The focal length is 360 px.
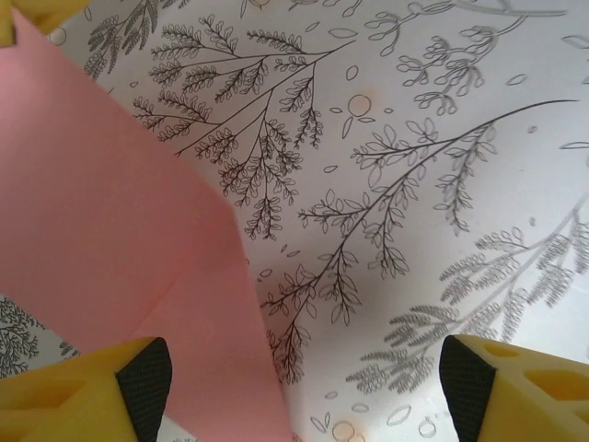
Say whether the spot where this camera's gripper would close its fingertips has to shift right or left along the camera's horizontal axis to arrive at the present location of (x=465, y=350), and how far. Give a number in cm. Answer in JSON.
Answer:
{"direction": "right", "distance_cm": 3.5}

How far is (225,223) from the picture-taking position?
0.501ft

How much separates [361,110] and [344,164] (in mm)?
22

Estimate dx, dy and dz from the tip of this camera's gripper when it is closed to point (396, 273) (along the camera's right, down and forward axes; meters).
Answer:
(0.037, -0.014, 0.046)

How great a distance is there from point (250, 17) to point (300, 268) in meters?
0.109

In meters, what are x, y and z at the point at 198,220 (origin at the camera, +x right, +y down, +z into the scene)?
(-0.042, 0.000, 0.152)

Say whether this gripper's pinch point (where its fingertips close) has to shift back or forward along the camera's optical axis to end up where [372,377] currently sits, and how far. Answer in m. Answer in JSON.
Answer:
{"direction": "forward", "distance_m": 0.047}

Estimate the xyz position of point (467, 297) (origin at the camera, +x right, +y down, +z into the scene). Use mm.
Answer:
(64, 29, 135)

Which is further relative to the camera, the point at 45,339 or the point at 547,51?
the point at 45,339

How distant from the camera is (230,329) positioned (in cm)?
15.1

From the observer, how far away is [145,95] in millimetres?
161

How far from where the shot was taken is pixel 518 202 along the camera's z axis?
0.133 meters

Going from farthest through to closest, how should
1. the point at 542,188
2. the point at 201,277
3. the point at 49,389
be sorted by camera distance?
the point at 201,277 → the point at 542,188 → the point at 49,389

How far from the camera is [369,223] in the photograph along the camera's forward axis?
0.142 m

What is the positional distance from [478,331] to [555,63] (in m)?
0.103

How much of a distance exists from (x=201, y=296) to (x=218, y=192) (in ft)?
0.149

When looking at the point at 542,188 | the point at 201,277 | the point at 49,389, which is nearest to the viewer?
the point at 49,389

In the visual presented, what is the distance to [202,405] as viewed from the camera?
0.502 feet

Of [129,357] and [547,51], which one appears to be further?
[547,51]

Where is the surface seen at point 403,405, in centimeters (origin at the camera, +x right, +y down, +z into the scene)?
(4.1, 7.1, 13.8)

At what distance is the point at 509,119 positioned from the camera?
0.134 metres

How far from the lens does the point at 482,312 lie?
0.439 ft

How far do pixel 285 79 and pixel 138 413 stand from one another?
0.420 ft

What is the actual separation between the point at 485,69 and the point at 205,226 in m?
0.127

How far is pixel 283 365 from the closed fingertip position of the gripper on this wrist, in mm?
59

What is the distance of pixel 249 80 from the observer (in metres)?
0.153

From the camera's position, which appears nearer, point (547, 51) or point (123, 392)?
point (123, 392)
